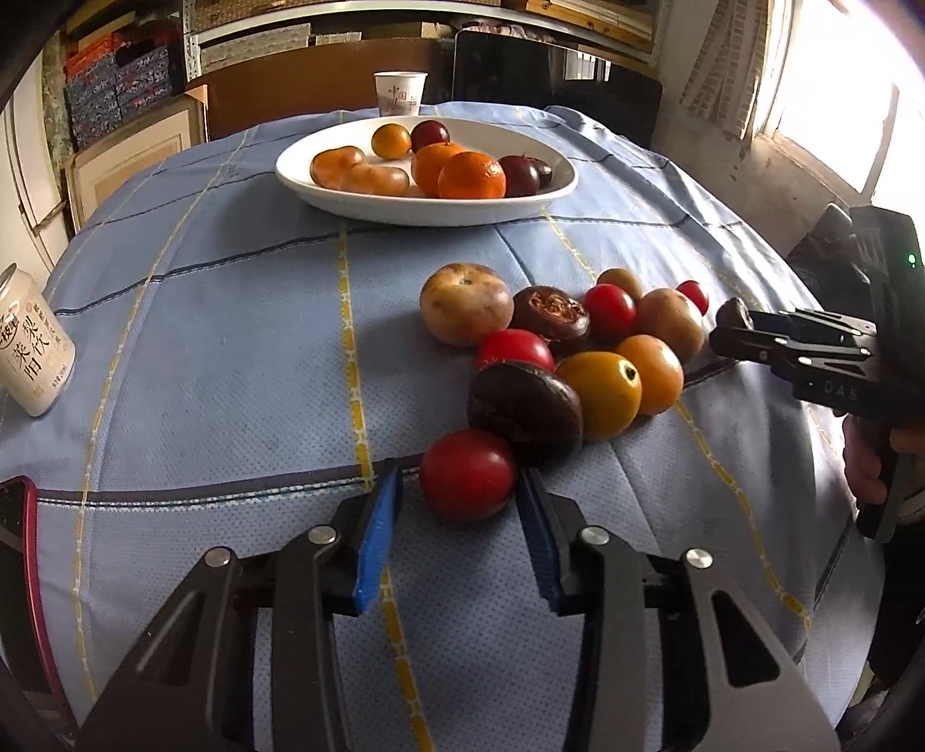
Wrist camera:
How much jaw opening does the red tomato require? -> about 0.031 m
